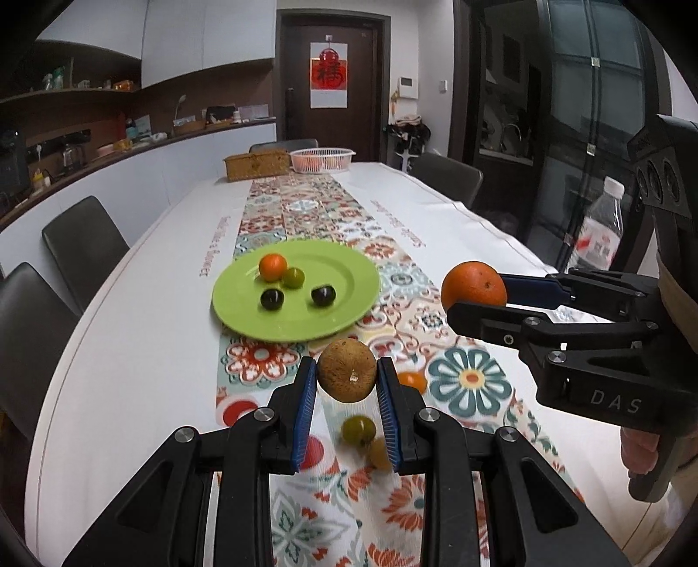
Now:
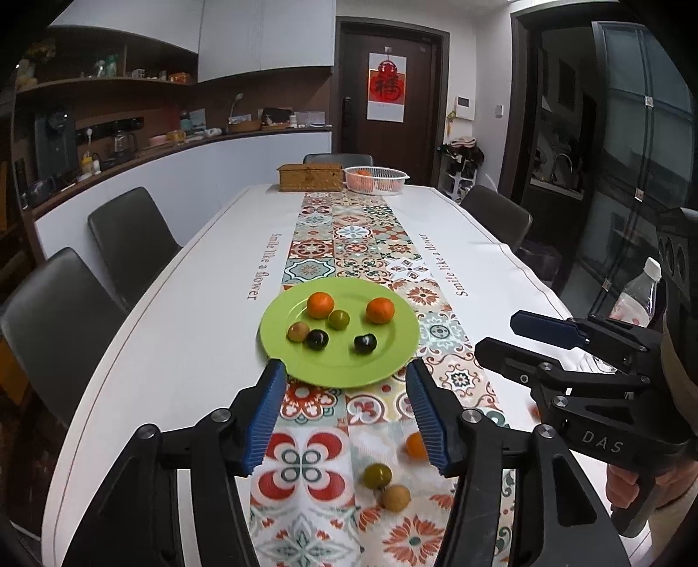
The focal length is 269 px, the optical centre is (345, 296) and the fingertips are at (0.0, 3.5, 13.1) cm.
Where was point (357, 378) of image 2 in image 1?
[320, 329]
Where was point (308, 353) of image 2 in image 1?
[264, 313]
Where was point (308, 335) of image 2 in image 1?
[262, 295]
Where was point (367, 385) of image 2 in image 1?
[331, 335]
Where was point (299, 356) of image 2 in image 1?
[254, 317]
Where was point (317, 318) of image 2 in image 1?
[271, 281]
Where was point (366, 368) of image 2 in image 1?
[327, 319]
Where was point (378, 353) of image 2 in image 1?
[339, 303]
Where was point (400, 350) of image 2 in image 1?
[361, 299]
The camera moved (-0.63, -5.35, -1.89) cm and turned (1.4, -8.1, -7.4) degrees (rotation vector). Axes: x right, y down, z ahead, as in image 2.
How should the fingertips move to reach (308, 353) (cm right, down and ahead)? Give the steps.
Match in image 1: (264, 313)
Lens distortion: small
With the camera's turn undone = (264, 313) rotated by (-1.4, 8.1, 7.4) degrees = (302, 311)
Parallax in y = 311 − 353 = -42 px
Pixels from centre = 311 − 296 = 15 px
Depth = (focal length × move down − pixels from centre × move ahead) / parallax = (269 × (-5.35) − 15 × (-1.89)) / (-42) = (-1439.15 − (-28.35)) / (-42) = -1410.8 / (-42) = 33.6 cm
Right of the camera ≈ -4.8 cm
Down from the camera ≈ 7.3 cm
Offset = (right, down, depth) − fingertips = (-4.8, 7.3, 33.6) − (0.0, 3.5, 13.1) = (-4.8, 3.8, 20.5) cm
If I closed now, would that point be between the fingertips? no
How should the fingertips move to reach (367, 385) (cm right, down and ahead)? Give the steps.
Match in image 1: (331, 335)
Lens distortion: small
With the camera's turn undone = (331, 335) rotated by (-1.4, 8.1, 7.4) degrees = (364, 342)
Parallax in y = 342 − 385 = -43 px
Pixels from centre = 342 − 296 = 46 px
Depth = (focal length × move down − pixels from centre × move ahead) / parallax = (269 × (-5.35) − 46 × (-1.89)) / (-43) = (-1439.15 − (-86.94)) / (-43) = -1352.21 / (-43) = 31.4 cm
Right of the camera ≈ 2.6 cm
Down from the camera ≈ 10.8 cm
Offset = (right, down, depth) − fingertips = (2.6, 10.8, 31.4) − (0.0, 3.5, 13.1) = (2.6, 7.3, 18.3) cm
If I closed now, would that point be between the fingertips? no
